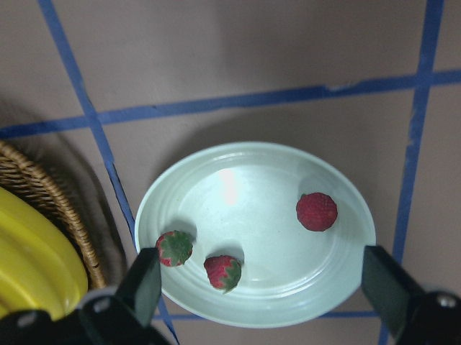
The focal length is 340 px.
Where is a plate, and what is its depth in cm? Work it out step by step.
Pixel: (233, 194)
Edge pixels: (135, 235), (374, 235)
Apparent size = 374 - 135 = 239 px
Actual size: about 19.2 cm
Distance = focal length * actual size / apparent size = 340 * 19.2 / 239 = 27.3 cm
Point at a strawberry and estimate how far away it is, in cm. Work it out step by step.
Pixel: (315, 208)
Edge pixels: (296, 215), (336, 209)
Apparent size = sqrt((336 - 296)^2 + (215 - 209)^2) = 40 px
Actual size: about 3.1 cm
Distance = focal length * actual size / apparent size = 340 * 3.1 / 40 = 26.4 cm
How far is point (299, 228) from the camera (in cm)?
28.7
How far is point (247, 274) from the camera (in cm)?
31.9
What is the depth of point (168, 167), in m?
0.273
